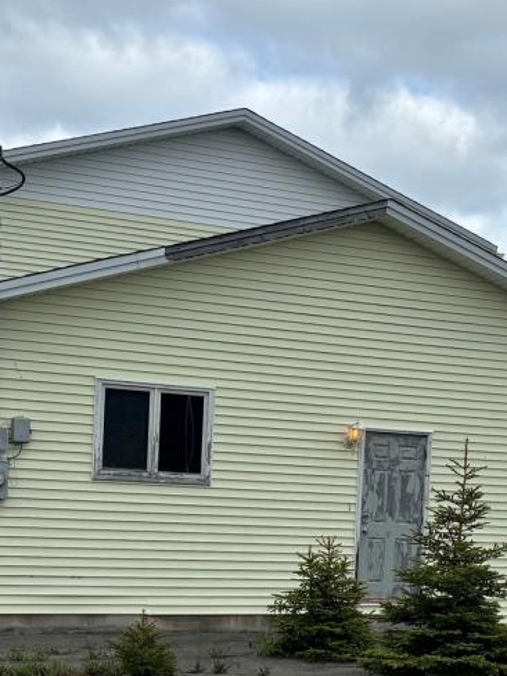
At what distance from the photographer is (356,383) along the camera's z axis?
14979 millimetres

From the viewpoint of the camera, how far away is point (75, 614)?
13394mm

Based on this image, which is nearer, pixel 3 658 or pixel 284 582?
pixel 3 658

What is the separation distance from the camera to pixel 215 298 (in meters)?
14.4

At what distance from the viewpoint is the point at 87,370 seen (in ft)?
45.0

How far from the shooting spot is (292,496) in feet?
47.7

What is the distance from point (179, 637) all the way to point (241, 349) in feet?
11.2

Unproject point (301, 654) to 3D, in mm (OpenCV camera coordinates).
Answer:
(435, 2967, 11391)

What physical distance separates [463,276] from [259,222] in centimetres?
392

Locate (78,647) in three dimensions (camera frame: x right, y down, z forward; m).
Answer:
(-1.72, 3.01, 11.95)

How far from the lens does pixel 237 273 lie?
14514 millimetres

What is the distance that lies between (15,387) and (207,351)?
2.20 m

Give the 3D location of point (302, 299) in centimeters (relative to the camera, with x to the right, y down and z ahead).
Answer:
(59, -43, 1477)

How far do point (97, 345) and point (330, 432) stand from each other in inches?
117

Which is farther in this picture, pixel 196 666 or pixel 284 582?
pixel 284 582

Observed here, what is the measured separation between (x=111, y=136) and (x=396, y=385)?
5.24 m

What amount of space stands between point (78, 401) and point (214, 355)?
165 centimetres

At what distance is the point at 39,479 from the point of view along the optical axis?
1342 cm

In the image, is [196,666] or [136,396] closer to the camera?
[196,666]

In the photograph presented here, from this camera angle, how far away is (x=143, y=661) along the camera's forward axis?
9918 mm

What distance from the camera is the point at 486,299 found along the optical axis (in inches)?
617
